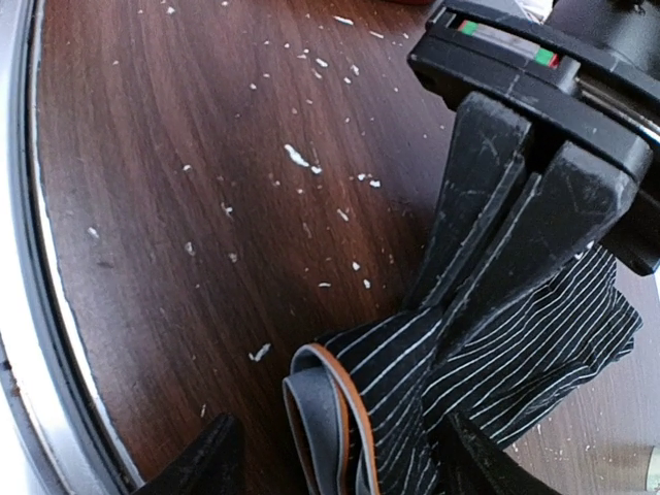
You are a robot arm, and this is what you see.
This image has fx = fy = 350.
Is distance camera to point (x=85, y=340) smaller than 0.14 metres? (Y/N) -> Y
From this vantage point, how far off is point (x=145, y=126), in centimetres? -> 10.7
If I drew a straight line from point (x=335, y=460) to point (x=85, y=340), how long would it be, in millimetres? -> 78
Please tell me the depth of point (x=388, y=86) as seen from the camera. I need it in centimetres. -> 17.4
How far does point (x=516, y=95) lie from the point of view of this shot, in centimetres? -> 6.9
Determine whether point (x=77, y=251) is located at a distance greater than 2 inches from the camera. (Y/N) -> Y
